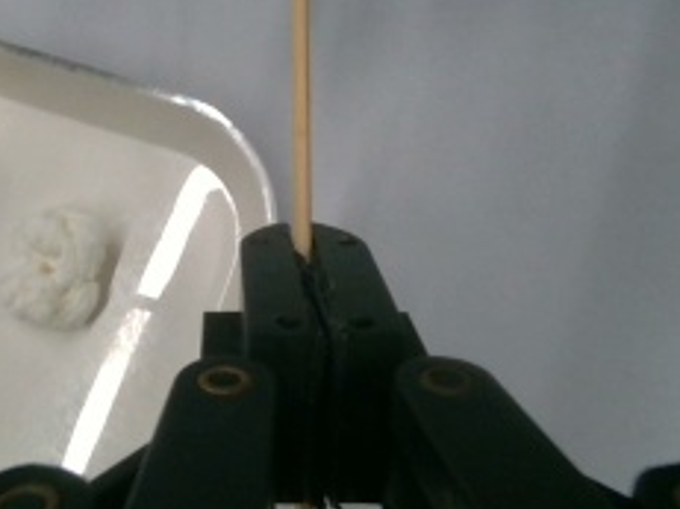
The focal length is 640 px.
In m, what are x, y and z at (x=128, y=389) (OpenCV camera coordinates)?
(-0.049, 0.031, 0.142)

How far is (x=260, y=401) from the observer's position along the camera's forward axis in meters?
0.068

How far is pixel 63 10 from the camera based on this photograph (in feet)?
0.506

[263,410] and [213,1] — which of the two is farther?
[213,1]

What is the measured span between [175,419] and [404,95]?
0.113 meters

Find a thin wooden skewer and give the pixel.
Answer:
(298, 63)

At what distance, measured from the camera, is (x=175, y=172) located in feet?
0.486

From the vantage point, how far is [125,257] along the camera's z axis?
0.477 feet

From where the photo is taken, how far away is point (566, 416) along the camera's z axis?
152mm

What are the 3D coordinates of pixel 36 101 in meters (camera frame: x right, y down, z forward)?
(-0.074, -0.037, 0.146)

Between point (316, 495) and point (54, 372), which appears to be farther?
point (54, 372)

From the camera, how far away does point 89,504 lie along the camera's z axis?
0.056 m

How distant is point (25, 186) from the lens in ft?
0.475

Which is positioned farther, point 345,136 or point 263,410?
point 345,136

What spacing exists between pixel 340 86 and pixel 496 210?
0.047 m

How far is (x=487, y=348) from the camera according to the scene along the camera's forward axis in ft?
0.499

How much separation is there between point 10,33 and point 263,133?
0.072m

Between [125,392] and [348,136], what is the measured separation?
0.080 metres
